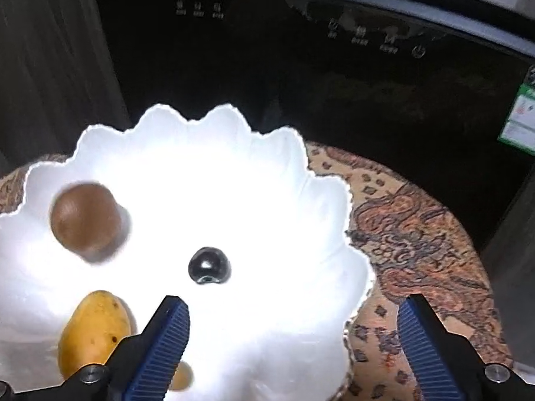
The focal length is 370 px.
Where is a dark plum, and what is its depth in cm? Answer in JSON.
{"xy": [209, 267], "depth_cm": 24.8}
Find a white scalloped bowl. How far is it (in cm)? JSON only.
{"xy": [288, 181], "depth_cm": 27.0}
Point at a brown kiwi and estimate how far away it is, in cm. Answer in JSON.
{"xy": [85, 220], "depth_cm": 22.8}
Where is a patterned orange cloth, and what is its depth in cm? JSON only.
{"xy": [412, 234], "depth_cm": 29.5}
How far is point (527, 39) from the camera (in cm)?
23.6
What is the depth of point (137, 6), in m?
0.396
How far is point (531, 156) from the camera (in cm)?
30.2
